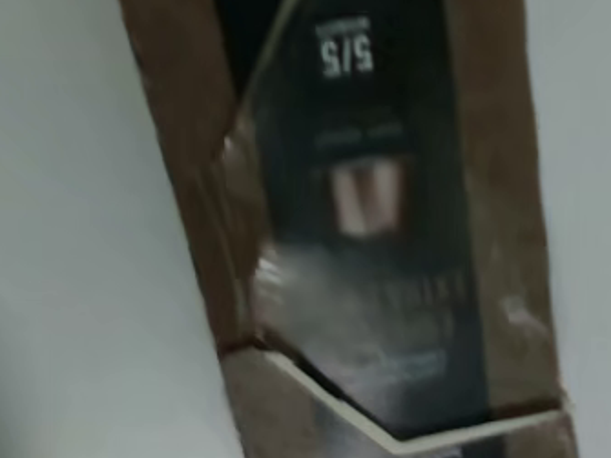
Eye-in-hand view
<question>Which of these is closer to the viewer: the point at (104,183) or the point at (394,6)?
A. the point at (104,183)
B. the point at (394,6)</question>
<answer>B</answer>
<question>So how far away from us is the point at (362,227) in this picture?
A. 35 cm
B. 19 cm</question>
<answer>B</answer>
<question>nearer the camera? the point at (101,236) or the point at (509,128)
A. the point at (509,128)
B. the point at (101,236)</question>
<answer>A</answer>
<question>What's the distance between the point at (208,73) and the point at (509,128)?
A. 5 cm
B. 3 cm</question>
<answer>A</answer>
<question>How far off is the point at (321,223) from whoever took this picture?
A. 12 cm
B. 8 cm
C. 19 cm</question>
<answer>C</answer>
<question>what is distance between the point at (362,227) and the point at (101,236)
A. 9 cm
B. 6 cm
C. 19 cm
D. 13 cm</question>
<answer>B</answer>
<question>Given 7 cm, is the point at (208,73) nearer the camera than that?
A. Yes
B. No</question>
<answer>B</answer>
